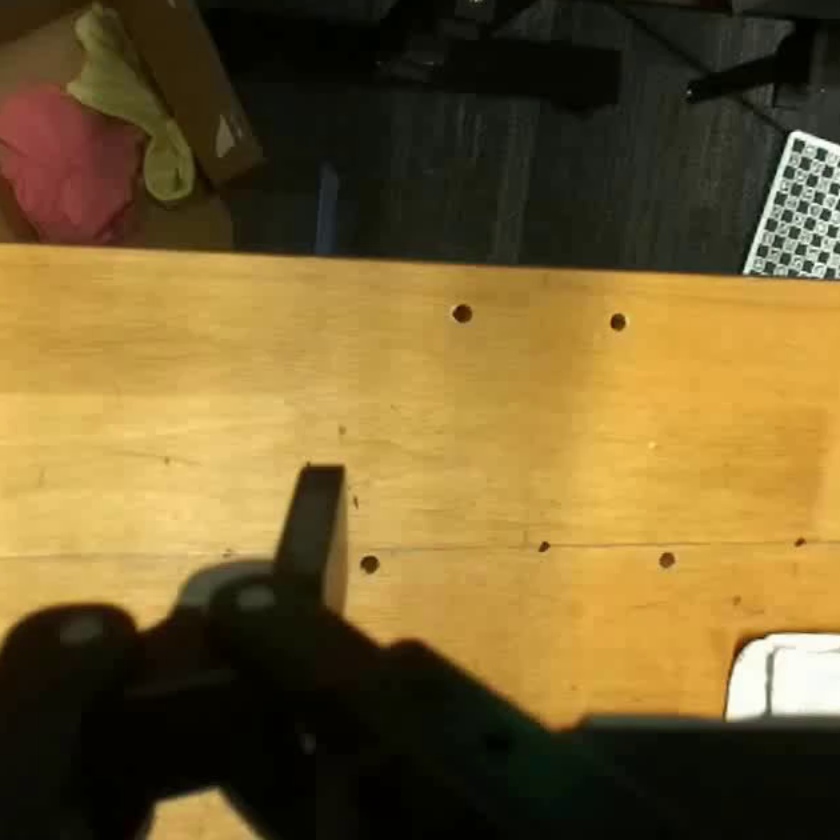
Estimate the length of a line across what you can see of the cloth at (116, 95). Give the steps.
Actual size ≈ 24.9 cm
Endpoints: (76, 21), (175, 203)
Size in the image = √((175 - 76)² + (203 - 21)²) = 207 px
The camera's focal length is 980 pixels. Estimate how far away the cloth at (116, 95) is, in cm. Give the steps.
Depth = focal length × actual size / size in the image = 980 × 24.9 / 207 = 117.9 cm
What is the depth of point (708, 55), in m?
1.41
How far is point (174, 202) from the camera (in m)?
1.25
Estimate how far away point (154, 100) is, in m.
1.22
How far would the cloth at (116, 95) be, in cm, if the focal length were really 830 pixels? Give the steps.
Depth = focal length × actual size / size in the image = 830 × 24.9 / 207 = 99.8 cm
